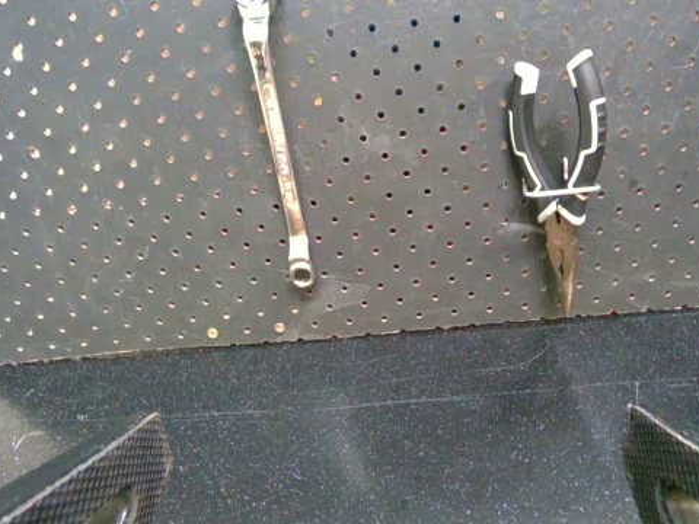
Question: Pixel (131,469) is how far from the camera? Measure in centimetres. Roughly is fine.
Answer: 9

Question: How far does pixel (241,245) lie from the point of view of this shot? Measure in centimetres. Roughly is fine.
Answer: 34

Question: I'd like the distance from the camera to pixel (689,287). Measure in centimetres. Roughly is fine.
Answer: 32

Question: I want to know how far pixel (688,253) is from the camera. Measure in centimetres. Roughly is fine.
Answer: 32

Question: Tell me the distance from the viewpoint to pixel (658,60). Measure in centimetres. Roughly is fine.
Answer: 28

Question: how far between pixel (688,253) and pixel (131,469)
Measure in centimetres. Roughly is fine.
Answer: 36

